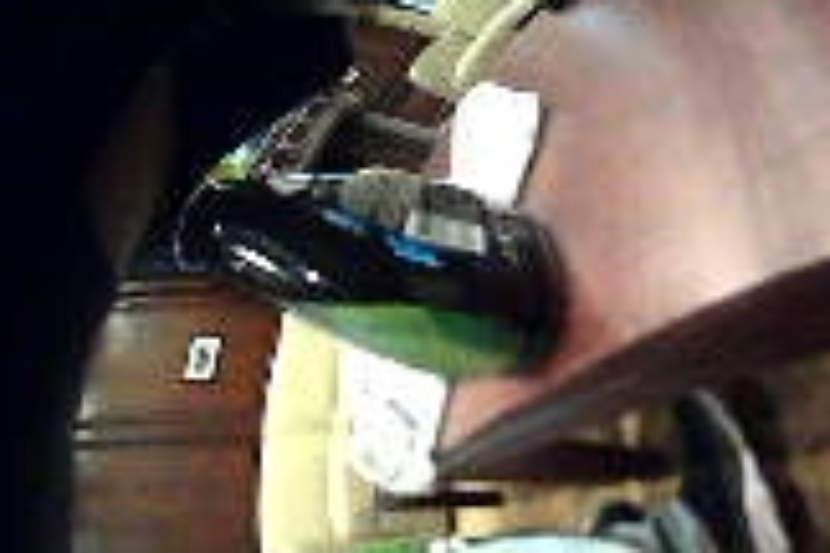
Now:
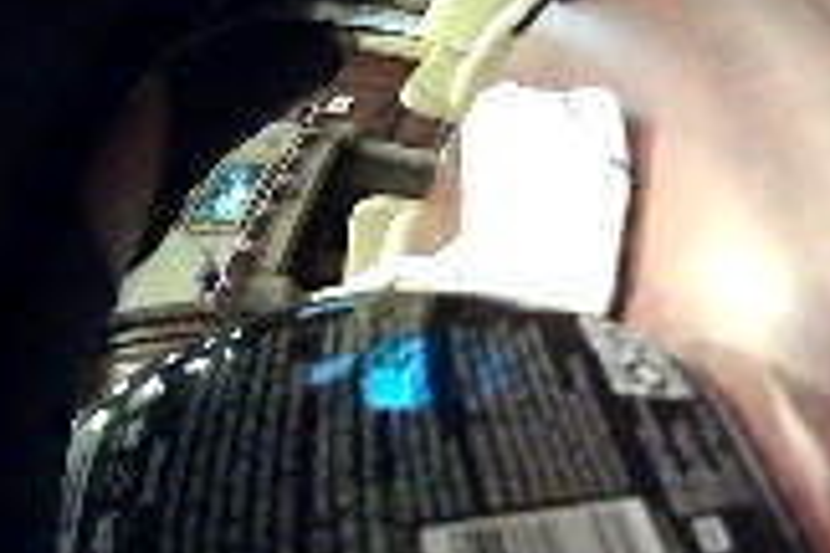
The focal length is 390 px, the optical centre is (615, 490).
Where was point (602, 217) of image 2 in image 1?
[519, 158]
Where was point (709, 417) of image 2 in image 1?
[536, 228]
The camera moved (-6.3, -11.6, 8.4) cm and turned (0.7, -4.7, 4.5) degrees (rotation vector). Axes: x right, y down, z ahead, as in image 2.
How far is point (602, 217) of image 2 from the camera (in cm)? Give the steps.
Match in image 1: (519, 158)
Lens distortion: too large to triangulate
Estimated depth ≈ 13.8 cm
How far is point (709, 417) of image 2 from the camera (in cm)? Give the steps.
Match in image 1: (536, 228)
Lens distortion: too large to triangulate
Estimated depth ≈ 10.1 cm
